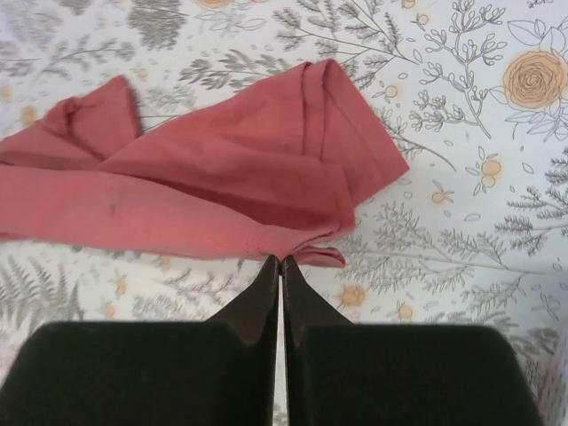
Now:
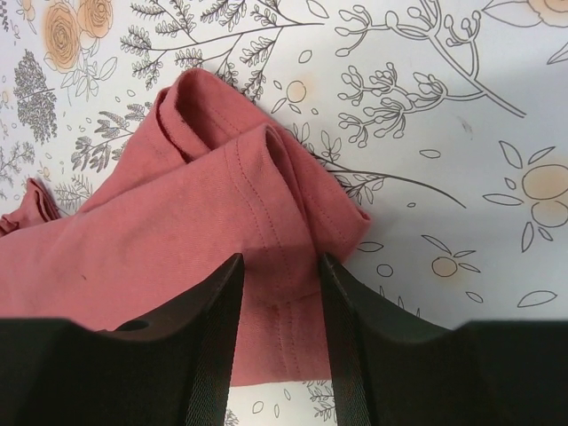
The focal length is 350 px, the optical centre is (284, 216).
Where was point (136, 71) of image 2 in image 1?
[279, 36]
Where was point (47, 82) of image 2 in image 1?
[181, 8]
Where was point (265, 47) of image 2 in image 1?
[381, 62]
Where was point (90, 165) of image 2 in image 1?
[202, 82]
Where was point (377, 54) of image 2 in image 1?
[439, 90]
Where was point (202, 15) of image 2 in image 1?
[347, 27]
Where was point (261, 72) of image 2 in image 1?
[374, 73]
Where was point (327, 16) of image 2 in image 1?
[421, 61]
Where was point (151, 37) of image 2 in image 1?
[302, 21]
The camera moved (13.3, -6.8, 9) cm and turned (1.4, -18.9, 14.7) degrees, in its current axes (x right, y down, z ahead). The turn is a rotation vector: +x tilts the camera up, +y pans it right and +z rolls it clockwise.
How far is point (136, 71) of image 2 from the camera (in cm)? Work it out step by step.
Match in image 1: (279, 36)
Lens distortion: small
With the camera's turn undone = (279, 36) rotated by (-1.4, 18.9, -14.7) degrees = (350, 34)
Disparity in x = 350 - 136 = 214 px
Pixels from centre = 350 - 284 = 66 px
Depth = (focal length * move right - pixels from centre * move ahead) / disparity = (350 * 13.3 - 66 * 9) / 214 = (4655 - 594) / 214 = 4061 / 214 = 19.0 cm
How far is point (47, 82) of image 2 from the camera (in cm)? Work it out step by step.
Match in image 1: (181, 8)
Lens distortion: small
With the camera's turn undone = (181, 8) rotated by (-1.4, 18.9, -14.7) degrees = (254, 48)
Disparity in x = 254 - 47 = 207 px
Pixels from centre = 254 - 284 = -30 px
Depth = (focal length * move right - pixels from centre * move ahead) / disparity = (350 * 13.3 - (-30) * 9) / 207 = (4655 - (-270)) / 207 = 4925 / 207 = 23.8 cm
